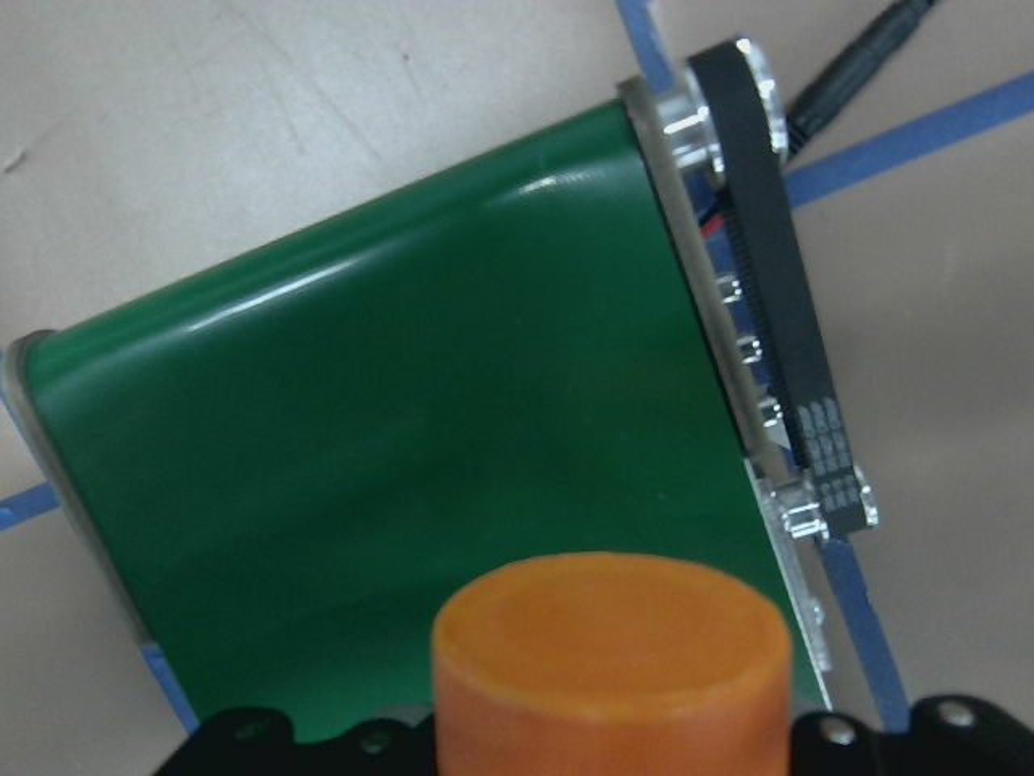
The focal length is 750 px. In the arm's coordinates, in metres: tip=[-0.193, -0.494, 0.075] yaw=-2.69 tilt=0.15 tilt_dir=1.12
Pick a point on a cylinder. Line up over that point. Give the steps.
Cylinder: at (601, 663)
Spot straight below the gripper: (582, 627)
Offset right in the picture ≈ 0.005 m
Offset up in the picture ≈ 0.027 m, after correcting for the viewing angle (in raw pixels, the point is below the landing spot)
Picture right, in the arm's axes = (cos(yaw), sin(yaw)) = (cos(-2.69), sin(-2.69)) = (-0.900, -0.436)
Picture up, in the arm's axes = (-sin(yaw), cos(yaw)) = (0.436, -0.900)
Move = offset right × picture right + offset up × picture up = 0.005 × (-0.900, -0.436) + 0.027 × (0.436, -0.900) = (0.007, -0.026) m
Goal = tip + move = (-0.193, -0.494) + (0.007, -0.026) = (-0.186, -0.520) m
Length of the move = √(0.007² + (-0.026)²) = 0.027 m
Lined up before moving (within 0.02 m)? 0.027 ≥ 0.02, so no
